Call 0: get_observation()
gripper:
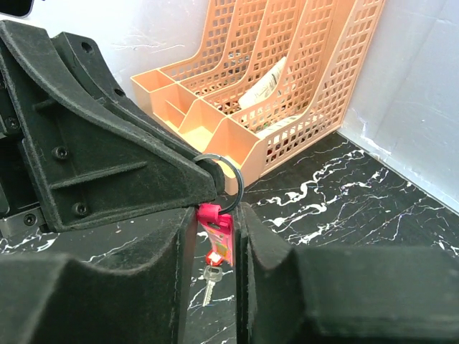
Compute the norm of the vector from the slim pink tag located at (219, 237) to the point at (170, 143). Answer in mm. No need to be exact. 55 millimeters.
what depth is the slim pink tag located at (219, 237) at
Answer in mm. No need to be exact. 149 millimeters.
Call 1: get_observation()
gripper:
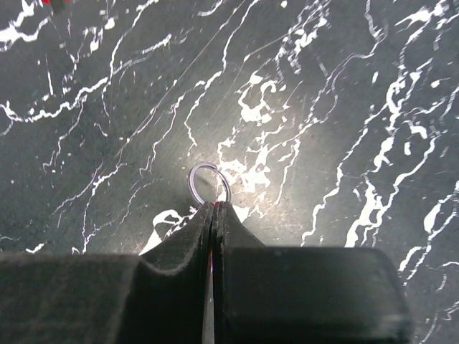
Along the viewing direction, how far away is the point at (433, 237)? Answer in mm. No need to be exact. 243 millimeters.
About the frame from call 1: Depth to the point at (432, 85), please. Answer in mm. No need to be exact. 255 millimeters.
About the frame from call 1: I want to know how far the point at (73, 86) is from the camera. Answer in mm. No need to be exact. 217 millimeters.
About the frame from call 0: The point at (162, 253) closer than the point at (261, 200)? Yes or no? Yes.
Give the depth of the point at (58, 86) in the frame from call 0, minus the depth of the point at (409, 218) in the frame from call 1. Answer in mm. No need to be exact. -115 millimeters.
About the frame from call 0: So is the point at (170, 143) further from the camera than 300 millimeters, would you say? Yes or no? No.
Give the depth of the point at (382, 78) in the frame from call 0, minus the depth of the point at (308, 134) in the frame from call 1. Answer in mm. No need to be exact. 275 millimeters.
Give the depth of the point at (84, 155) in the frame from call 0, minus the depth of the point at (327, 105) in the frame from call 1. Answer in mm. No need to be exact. -99 millimeters.
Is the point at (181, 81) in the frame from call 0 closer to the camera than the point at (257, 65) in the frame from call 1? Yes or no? No.
